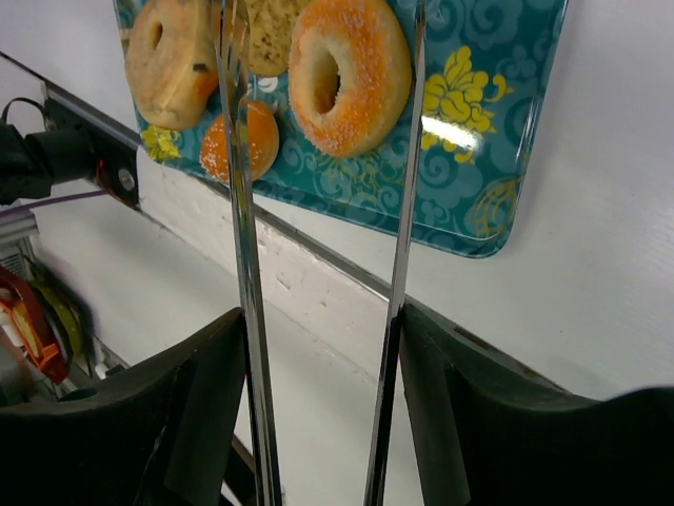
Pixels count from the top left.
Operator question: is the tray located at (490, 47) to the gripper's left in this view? no
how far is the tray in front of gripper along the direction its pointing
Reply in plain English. It's 14.6cm.
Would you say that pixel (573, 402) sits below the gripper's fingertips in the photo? Yes.
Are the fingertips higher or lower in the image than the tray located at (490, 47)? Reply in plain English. The fingertips are lower in the image.
